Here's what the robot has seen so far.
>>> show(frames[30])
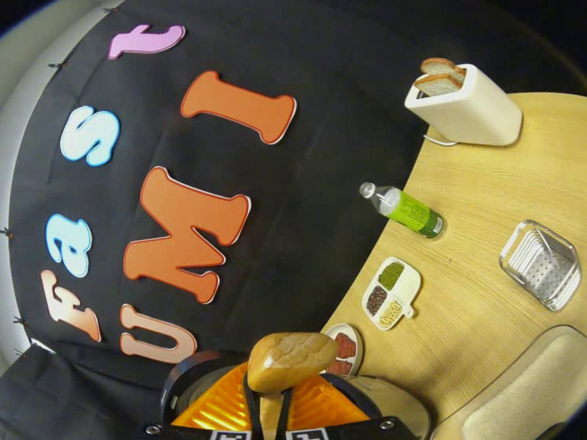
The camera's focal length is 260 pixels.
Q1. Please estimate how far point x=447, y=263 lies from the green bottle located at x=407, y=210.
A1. 154 millimeters

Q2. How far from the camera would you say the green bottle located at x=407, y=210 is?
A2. 437 millimeters

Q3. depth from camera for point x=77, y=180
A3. 556 millimeters

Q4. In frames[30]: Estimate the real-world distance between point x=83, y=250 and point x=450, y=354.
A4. 1041 millimeters

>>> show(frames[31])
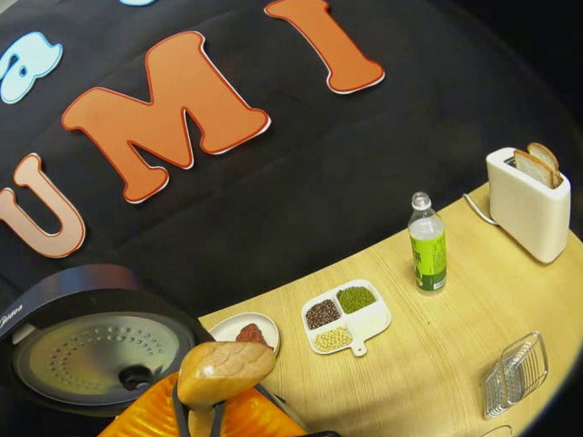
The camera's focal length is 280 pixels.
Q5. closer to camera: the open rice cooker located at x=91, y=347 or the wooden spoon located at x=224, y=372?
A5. the wooden spoon

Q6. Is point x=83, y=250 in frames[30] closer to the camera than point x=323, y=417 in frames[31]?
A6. no

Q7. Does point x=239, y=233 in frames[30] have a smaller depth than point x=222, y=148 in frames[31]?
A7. no

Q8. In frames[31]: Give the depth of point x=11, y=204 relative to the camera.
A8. 473 millimeters

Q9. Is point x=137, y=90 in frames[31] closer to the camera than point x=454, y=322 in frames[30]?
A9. no

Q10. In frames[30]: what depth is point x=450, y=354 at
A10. 315 millimeters

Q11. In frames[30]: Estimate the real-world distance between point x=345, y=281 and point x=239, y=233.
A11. 370 millimeters

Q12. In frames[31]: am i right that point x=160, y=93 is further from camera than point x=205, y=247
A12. no

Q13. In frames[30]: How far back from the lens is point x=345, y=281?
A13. 758 millimeters

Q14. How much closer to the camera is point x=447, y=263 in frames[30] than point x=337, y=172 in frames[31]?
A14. 164 millimeters

